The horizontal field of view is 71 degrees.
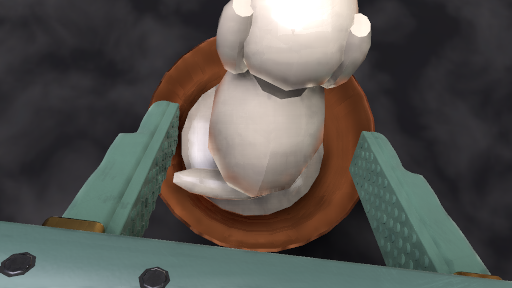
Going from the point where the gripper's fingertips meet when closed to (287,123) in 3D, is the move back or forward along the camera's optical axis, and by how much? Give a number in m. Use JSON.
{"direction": "back", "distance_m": 0.025}

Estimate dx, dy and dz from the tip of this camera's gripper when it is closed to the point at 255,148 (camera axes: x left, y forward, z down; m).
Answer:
(0.005, -0.019, 0.004)

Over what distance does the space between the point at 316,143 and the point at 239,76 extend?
4.2cm

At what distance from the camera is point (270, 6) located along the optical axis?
0.327 feet

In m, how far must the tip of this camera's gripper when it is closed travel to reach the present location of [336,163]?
0.07

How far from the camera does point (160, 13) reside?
254 mm

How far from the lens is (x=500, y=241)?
0.22m

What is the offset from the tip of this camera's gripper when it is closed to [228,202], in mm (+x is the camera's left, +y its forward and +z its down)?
(20, 44, 34)

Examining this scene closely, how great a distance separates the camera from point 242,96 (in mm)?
130

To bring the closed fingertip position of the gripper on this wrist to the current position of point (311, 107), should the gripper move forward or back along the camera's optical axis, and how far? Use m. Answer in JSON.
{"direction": "back", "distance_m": 0.021}

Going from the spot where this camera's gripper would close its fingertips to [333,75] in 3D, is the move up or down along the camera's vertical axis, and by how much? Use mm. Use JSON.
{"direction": "up", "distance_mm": 20}

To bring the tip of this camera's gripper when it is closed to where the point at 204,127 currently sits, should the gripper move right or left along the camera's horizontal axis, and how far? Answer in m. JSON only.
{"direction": "left", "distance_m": 0.034}

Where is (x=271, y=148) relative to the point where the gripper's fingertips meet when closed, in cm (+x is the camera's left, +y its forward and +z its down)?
(0.0, -2.2, 0.4)

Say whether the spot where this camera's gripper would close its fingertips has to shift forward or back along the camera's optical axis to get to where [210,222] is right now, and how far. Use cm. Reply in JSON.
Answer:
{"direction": "forward", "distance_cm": 3.6}

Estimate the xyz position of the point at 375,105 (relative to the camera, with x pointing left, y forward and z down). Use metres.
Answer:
(-0.080, 0.243, -0.026)

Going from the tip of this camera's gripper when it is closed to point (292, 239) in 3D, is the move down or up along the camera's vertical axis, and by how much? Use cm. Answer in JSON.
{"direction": "down", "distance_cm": 4.9}

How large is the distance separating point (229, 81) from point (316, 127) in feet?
0.12

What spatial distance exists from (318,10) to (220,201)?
4.94 inches

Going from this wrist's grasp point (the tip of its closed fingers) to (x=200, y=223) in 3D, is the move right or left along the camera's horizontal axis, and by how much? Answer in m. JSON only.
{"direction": "left", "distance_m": 0.033}

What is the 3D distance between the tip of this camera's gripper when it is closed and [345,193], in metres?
0.06
